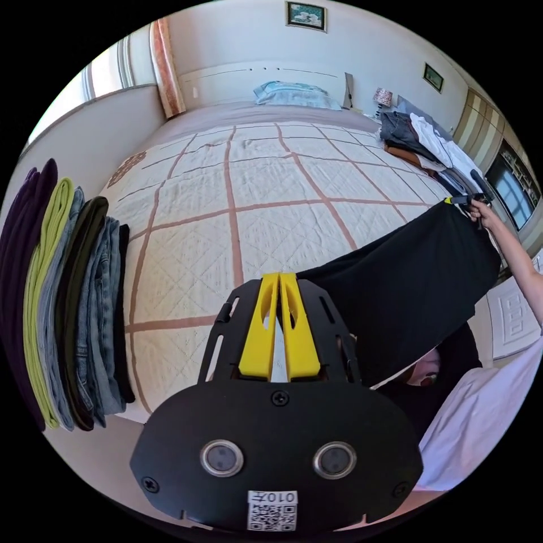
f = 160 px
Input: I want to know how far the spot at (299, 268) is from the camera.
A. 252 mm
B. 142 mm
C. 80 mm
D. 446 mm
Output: A.
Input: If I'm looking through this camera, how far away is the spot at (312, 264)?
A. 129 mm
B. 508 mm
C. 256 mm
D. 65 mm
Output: C.
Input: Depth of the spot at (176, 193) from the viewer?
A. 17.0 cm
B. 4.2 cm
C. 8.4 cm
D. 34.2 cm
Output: D.
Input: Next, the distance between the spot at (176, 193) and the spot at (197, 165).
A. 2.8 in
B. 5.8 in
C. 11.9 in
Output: B.
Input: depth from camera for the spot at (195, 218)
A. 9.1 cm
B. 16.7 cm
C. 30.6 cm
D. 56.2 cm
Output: C.
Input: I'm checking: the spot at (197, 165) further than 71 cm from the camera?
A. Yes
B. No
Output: B.
